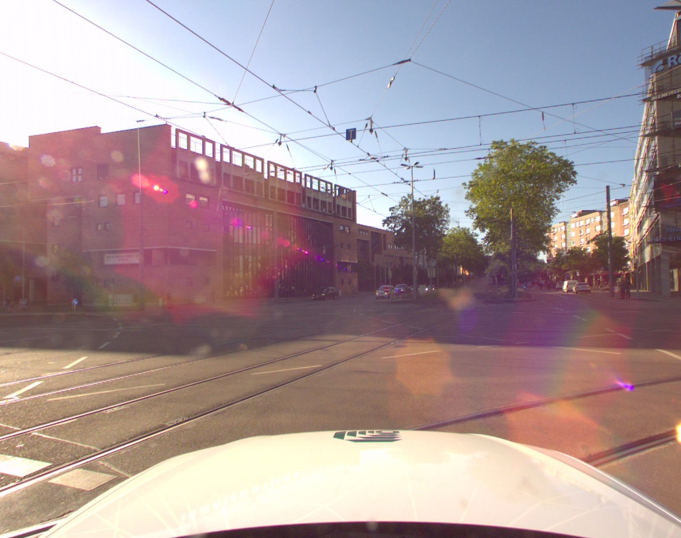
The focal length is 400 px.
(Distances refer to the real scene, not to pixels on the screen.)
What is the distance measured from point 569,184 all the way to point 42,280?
68847 mm

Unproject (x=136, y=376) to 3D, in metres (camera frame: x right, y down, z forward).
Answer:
(-3.88, 2.04, 7.89)

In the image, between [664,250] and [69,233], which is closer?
[664,250]

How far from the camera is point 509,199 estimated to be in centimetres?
4208

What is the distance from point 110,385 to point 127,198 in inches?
1825

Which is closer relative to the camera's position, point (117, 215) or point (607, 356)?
point (607, 356)

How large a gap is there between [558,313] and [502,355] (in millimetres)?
13581

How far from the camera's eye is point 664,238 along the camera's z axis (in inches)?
1334

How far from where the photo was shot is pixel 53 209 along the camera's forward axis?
51163 millimetres

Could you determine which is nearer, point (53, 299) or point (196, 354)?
point (196, 354)

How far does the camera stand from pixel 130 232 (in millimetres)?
47456

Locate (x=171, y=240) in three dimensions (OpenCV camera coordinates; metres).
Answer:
(-18.84, -3.09, 46.56)

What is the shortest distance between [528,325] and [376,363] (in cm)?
897

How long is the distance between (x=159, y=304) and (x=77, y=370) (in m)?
39.6

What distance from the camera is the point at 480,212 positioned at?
45.5 m

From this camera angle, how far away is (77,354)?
11.2 meters

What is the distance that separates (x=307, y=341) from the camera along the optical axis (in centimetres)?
1228

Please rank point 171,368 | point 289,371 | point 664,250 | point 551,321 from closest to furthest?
point 289,371 < point 171,368 < point 551,321 < point 664,250

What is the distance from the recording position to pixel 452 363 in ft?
25.9

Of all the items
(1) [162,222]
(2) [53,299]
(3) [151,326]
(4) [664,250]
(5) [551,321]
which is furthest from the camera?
(2) [53,299]

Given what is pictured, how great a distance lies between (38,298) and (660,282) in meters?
79.2

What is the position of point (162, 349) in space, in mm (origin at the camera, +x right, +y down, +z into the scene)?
(-4967, 2240, 11560)

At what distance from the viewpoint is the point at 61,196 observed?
50.9 m
